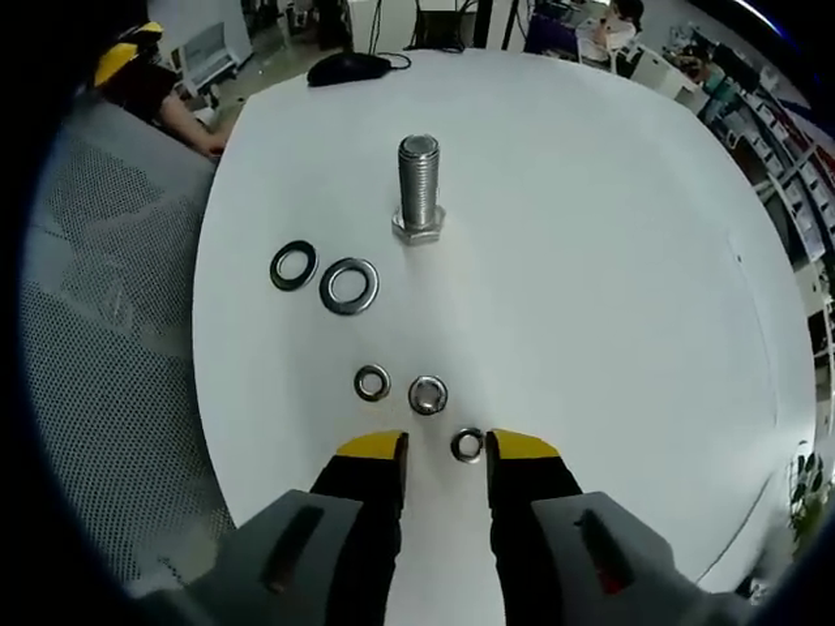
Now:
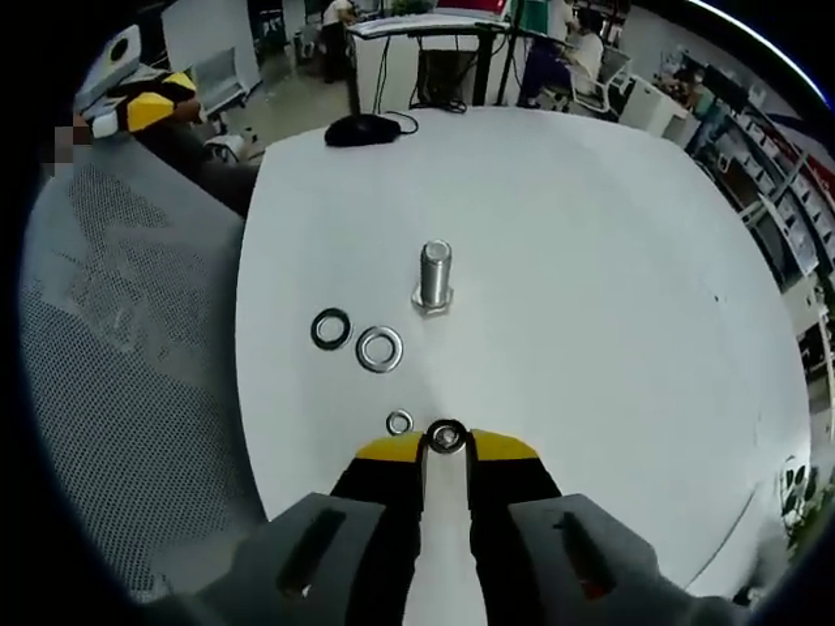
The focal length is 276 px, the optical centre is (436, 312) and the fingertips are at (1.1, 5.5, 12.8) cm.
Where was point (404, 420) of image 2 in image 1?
[378, 378]
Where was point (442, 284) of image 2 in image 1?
[429, 196]
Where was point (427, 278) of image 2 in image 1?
[408, 185]
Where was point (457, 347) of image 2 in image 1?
[448, 283]
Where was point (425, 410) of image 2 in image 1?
[405, 365]
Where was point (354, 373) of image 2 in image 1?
[317, 317]
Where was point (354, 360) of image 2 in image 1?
[317, 300]
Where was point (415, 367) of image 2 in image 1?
[393, 308]
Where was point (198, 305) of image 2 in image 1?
[172, 267]
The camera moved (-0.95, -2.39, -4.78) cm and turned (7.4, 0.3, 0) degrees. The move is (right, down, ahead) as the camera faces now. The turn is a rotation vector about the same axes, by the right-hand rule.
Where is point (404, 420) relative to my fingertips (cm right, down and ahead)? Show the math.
Same point in image 1: (378, 378)
Lens distortion: small
Corrected for the turn = (378, 378) rotated by (-7.4, -0.3, 0) degrees = (374, 417)
Parallax in x = 374 − 404 = -30 px
Pixels from centre = 374 − 436 = -62 px
Depth = (focal length × move right − pixels from centre × move ahead) ÷ parallax = (276 × (-0.95) − (-62) × (-4.78)) ÷ (-30) = (-262.2 − 296.36) ÷ (-30) = -558.56 ÷ (-30) = 18.6 cm
Right of the camera ≈ -2.2 cm
Down from the camera ≈ 7.8 cm
From the fingertips = (right, down, depth) − fingertips = (-2.2, 7.8, 18.6) − (1.1, 5.5, 12.8) = (-3.3, 2.3, 5.8) cm
If I closed now, would that point be between the fingertips? no
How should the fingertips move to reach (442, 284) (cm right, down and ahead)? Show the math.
Same point in image 1: (429, 196)
Lens distortion: too large to triangulate
Estimated depth ≈ 19.1 cm
Right of the camera = (x − centre x) × depth ÷ focal length = (442 − 436) × 19.1 ÷ 276 = 0.4 cm
Down from the camera = (y − centre y) × depth ÷ focal length = (284 − 312) × 19.1 ÷ 276 = -1.9 cm
From the fingertips = (right, down, depth) − fingertips = (0.4, -1.9, 19.1) − (1.1, 5.5, 12.8) = (-0.7, -7.4, 6.3) cm
If I closed now, would that point be between the fingertips? no
